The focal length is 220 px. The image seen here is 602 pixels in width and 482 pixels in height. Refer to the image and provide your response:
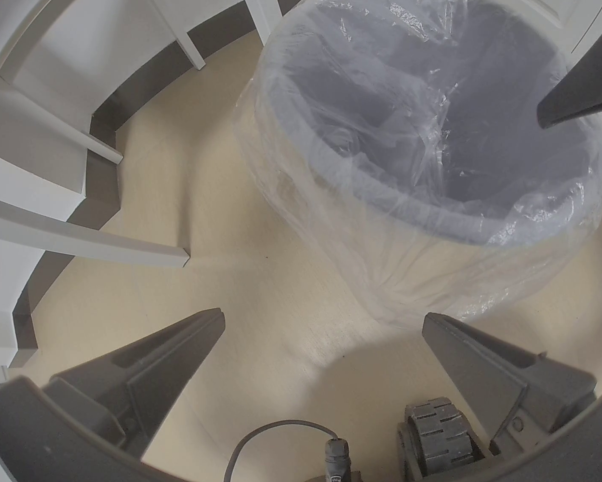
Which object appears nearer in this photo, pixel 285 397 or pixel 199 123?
pixel 285 397

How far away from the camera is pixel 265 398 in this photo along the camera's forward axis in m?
0.31

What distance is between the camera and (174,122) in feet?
1.44

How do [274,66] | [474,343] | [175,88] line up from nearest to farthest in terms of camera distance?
1. [474,343]
2. [274,66]
3. [175,88]

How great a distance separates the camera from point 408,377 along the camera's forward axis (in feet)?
0.90

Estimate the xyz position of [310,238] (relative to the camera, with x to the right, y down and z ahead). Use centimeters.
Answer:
(1.5, -0.3, 32.7)

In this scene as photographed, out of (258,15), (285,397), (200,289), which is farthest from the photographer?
(200,289)

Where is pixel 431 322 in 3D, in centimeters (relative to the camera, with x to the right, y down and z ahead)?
(5.5, 3.7, 8.4)

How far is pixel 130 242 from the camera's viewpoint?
264 millimetres

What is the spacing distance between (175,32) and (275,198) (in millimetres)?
484

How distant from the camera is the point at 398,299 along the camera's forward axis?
0.946ft

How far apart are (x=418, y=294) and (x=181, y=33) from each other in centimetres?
72.2

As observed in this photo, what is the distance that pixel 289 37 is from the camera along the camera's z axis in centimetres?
10.4

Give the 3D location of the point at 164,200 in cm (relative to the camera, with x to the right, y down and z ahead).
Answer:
(-27.7, -7.4, 40.5)

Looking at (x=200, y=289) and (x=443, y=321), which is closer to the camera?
(x=443, y=321)

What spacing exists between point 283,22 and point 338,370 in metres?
0.39

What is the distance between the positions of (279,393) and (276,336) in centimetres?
9.4

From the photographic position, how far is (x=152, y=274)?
38.9 centimetres

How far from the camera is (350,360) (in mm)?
294

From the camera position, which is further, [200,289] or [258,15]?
[200,289]

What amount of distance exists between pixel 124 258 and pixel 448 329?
34.5 cm

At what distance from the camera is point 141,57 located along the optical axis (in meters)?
0.36

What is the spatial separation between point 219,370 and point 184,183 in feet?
1.13
